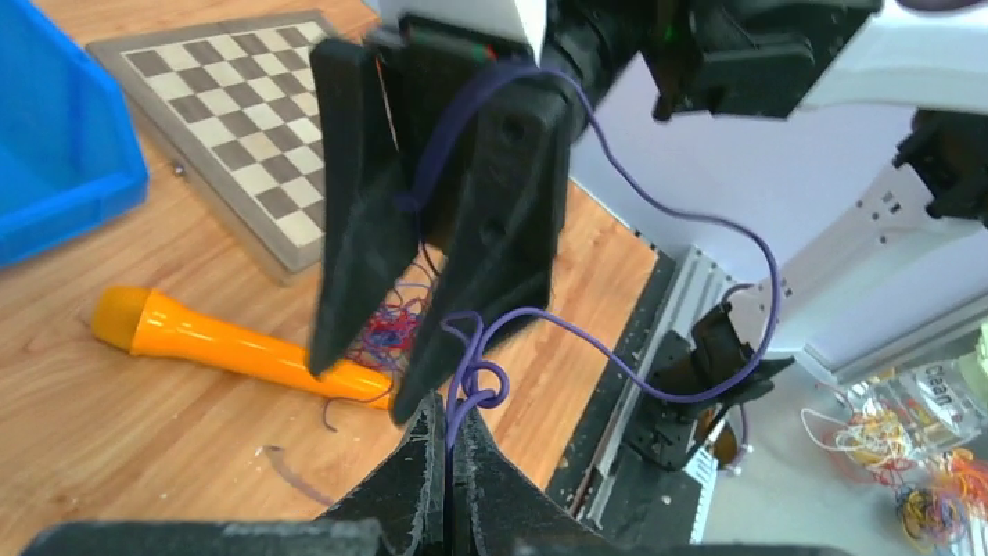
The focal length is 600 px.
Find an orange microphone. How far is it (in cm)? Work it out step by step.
Position in the image: (143, 322)
Edges: (94, 311), (382, 374)
Apparent span = sqrt((382 - 94)^2 + (374 - 311)^2) = 295 px
Actual span ≈ 21.2 cm
Distance = focal length * actual span / apparent span = 600 * 21.2 / 295 = 43.1 cm
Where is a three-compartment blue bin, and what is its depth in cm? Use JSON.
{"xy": [0, 165], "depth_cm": 46.2}
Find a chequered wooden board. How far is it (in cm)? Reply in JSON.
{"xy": [216, 76], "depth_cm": 58.7}
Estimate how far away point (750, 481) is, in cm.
67.6
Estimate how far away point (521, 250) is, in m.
0.216
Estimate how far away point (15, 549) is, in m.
0.350
